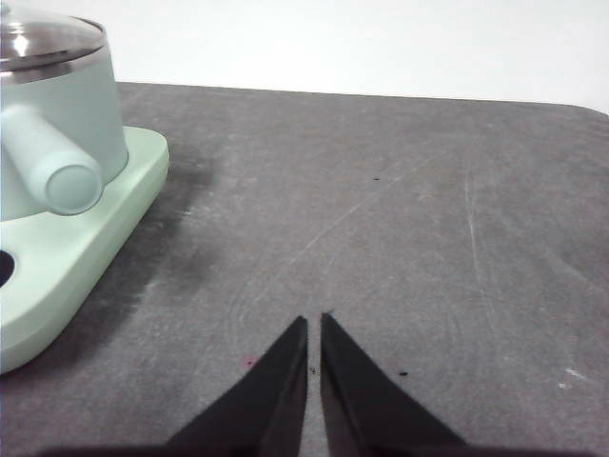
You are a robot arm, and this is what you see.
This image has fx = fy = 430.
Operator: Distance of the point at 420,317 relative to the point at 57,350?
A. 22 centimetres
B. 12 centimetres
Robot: A
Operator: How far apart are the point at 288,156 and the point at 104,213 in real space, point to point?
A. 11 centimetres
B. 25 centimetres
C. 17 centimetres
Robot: B
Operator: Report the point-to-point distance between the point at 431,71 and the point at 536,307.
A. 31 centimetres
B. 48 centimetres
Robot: B
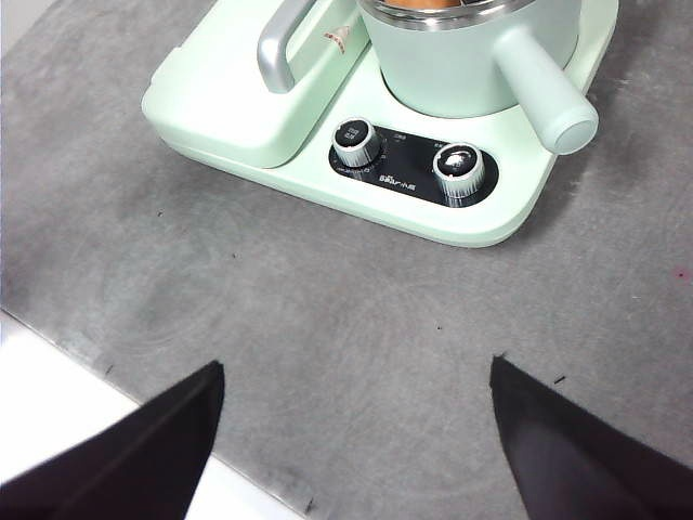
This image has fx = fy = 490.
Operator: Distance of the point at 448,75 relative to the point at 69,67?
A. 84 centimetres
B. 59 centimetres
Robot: B
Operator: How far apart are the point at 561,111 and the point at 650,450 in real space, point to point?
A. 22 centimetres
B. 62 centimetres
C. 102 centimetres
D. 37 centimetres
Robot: A
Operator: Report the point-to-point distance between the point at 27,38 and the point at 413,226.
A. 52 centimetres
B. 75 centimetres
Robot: B
